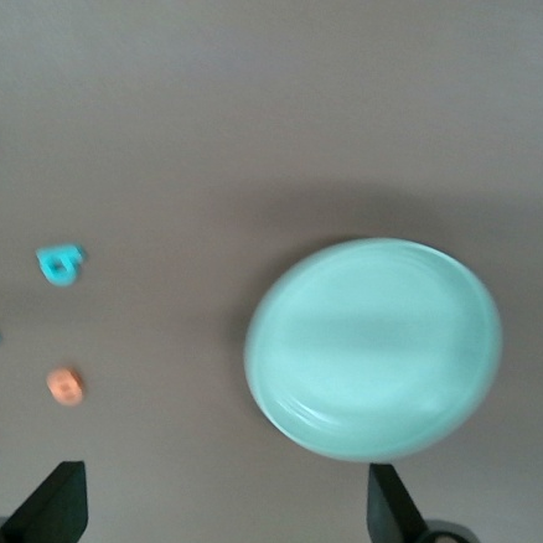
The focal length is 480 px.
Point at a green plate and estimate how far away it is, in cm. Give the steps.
Pixel: (372, 356)
Opposite edges: (259, 406), (487, 291)
Apparent size = √((487 - 259)² + (406 - 291)²) = 255 px
Real size ≈ 19.9 cm
Distance from the camera = focal length × real size / apparent size = 480 × 19.9 / 255 = 37.5 cm
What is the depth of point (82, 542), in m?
0.481
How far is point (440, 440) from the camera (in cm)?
44.5
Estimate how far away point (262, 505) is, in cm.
47.0
